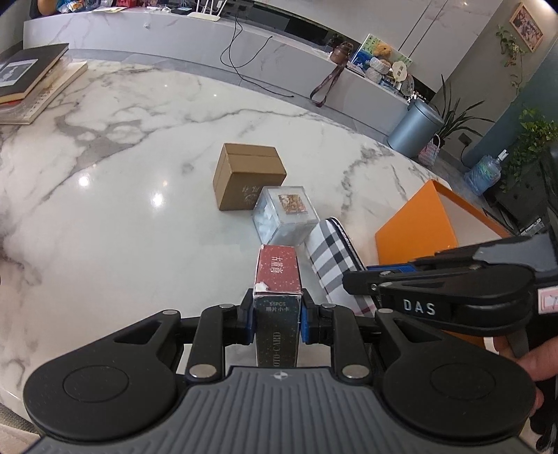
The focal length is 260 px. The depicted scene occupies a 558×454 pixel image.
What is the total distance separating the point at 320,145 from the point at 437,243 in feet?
0.899

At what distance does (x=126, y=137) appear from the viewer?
279mm

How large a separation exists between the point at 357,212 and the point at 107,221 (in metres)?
0.319

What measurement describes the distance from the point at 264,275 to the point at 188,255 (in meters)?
0.127

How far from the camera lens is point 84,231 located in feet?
0.646

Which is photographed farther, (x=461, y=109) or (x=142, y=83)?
(x=461, y=109)

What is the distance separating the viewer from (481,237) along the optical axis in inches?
13.11

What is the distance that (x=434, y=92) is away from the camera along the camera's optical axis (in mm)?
1623

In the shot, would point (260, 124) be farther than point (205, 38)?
No

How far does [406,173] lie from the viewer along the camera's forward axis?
0.521 metres

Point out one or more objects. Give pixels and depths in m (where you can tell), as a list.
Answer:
- marble table (121, 217): 0.222 m
- clear cube box (286, 214)
- brown cardboard box (247, 176): 0.239 m
- dark red photo-card box (279, 276): 0.129 m
- grey bin (415, 128): 1.466 m

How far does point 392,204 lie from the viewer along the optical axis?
42.1 centimetres

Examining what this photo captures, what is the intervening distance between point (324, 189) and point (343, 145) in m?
0.158

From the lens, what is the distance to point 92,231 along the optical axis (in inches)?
7.91

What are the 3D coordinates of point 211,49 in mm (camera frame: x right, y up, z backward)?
(-422, 1133, -1274)

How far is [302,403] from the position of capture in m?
0.049

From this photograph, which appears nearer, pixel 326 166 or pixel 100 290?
pixel 100 290

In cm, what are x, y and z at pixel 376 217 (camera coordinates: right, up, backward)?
(14.5, 2.4, -37.8)
